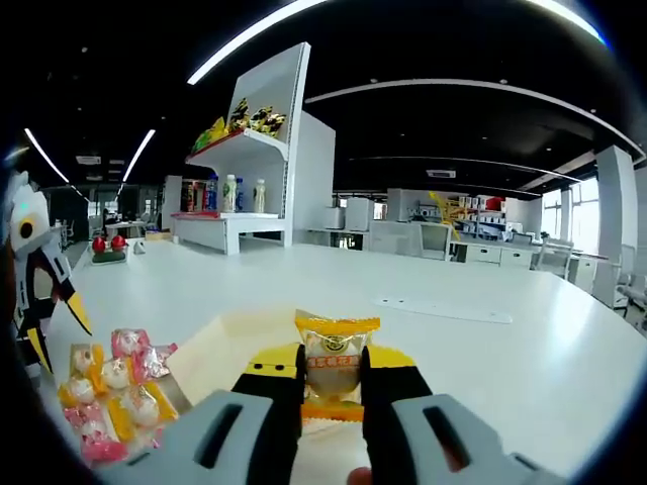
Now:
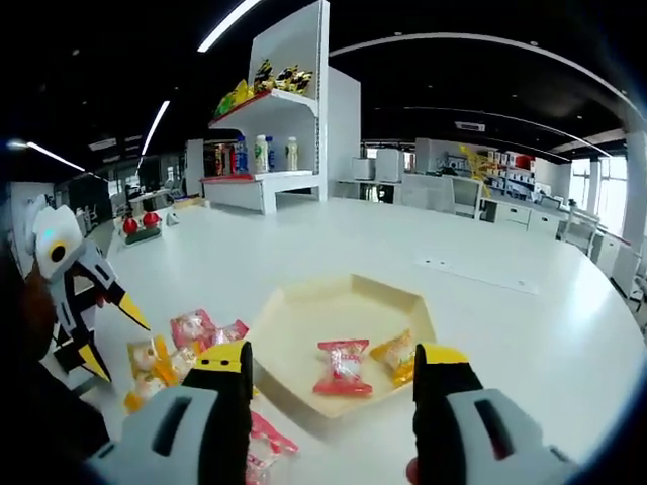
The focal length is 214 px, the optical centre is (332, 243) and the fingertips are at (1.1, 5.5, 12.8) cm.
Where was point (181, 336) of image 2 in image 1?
[118, 348]
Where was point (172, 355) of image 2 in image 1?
[106, 361]
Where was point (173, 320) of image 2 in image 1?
[113, 332]
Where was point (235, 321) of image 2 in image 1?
[170, 344]
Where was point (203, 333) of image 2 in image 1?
[137, 349]
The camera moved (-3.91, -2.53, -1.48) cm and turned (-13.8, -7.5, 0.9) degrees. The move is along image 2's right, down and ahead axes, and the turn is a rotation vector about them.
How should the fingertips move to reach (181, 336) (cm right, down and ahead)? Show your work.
Same point in image 1: (118, 348)
Lens distortion: too large to triangulate
Estimated depth: about 18.9 cm
Right of the camera: about -18.1 cm
Down from the camera: about 11.1 cm
From the fingertips = (right, down, depth) - fingertips = (-18.1, 11.1, 18.9) - (1.1, 5.5, 12.8) = (-19.2, 5.6, 6.1) cm
Would closing now pinch that exact spot? no
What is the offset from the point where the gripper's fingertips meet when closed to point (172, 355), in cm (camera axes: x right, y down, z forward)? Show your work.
Same point in image 1: (106, 361)
Lens distortion: too large to triangulate
Estimated depth: about 15.5 cm
Right of the camera: about -17.1 cm
Down from the camera: about 11.9 cm
From the fingertips = (right, down, depth) - fingertips = (-17.1, 11.9, 15.5) - (1.1, 5.5, 12.8) = (-18.2, 6.4, 2.7) cm
Would closing now pinch that exact spot? no
